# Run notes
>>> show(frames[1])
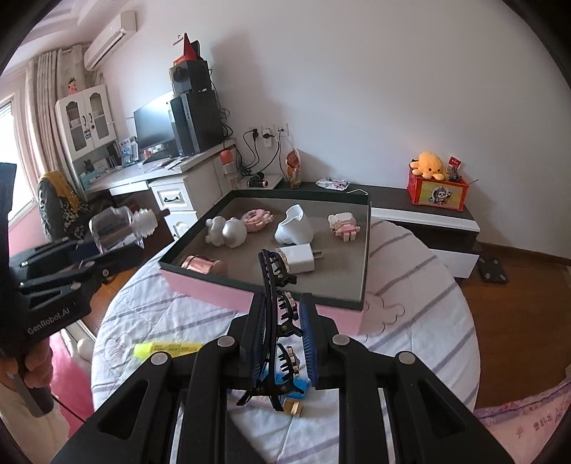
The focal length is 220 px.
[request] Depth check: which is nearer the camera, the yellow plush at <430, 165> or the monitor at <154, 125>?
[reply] yellow plush
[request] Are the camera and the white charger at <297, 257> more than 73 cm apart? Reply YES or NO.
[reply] NO
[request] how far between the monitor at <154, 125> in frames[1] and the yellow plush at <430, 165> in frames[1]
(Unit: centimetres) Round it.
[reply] 179
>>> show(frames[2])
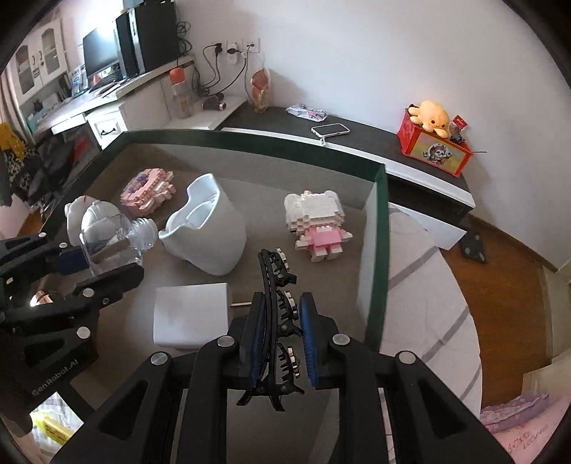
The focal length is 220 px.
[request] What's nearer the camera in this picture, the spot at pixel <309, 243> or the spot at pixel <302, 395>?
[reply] spot at pixel <302, 395>
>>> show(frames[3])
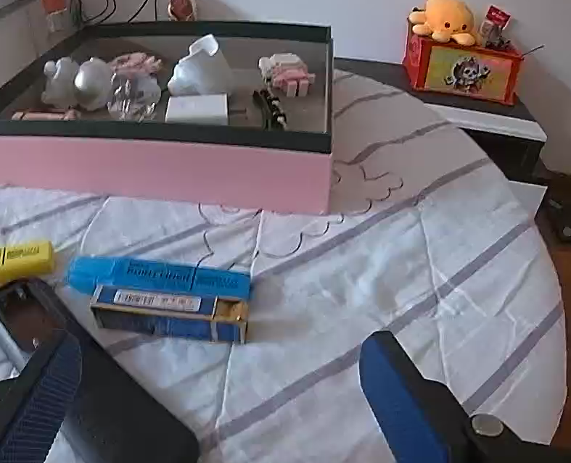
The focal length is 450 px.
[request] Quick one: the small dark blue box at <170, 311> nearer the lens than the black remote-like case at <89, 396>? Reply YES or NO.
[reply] NO
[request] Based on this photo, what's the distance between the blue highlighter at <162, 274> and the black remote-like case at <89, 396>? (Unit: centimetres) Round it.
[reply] 8
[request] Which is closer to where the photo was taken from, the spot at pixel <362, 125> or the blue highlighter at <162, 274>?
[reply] blue highlighter at <162, 274>
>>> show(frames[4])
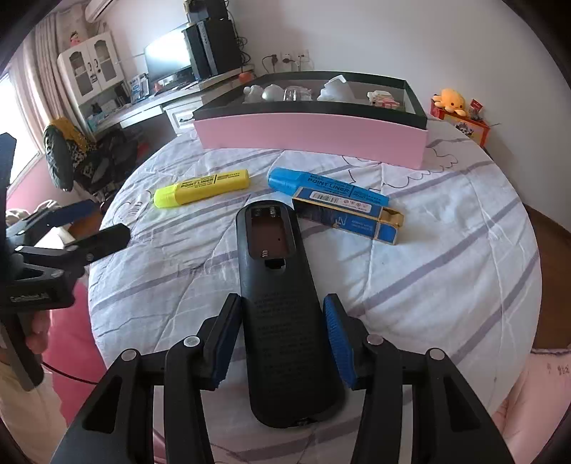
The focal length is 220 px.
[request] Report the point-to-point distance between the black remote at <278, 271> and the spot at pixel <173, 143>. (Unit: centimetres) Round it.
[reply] 33
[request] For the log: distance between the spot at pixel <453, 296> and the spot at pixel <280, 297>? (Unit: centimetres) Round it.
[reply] 11
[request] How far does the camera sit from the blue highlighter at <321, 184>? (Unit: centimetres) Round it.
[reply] 16
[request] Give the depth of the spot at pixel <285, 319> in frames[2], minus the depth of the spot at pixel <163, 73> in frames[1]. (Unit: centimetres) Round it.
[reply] -100
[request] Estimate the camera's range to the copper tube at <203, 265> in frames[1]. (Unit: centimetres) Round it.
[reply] 28
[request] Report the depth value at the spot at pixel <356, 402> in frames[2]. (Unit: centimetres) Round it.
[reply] 5
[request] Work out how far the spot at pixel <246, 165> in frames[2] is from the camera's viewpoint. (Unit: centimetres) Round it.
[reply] 19
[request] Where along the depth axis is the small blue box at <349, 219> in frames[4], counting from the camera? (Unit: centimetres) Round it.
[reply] 14
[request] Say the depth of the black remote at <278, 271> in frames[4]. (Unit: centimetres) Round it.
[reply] 12
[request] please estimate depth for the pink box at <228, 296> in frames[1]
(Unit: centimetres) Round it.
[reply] 26
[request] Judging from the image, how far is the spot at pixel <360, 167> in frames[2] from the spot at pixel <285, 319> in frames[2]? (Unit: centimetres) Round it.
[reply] 13
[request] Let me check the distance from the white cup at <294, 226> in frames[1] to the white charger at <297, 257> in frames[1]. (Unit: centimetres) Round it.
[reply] 5
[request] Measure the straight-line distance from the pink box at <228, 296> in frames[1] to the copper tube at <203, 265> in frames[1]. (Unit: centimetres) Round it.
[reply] 6
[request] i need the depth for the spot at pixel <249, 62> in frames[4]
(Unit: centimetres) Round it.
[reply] 104
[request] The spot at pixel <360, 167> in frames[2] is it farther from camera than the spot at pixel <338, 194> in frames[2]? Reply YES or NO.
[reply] NO
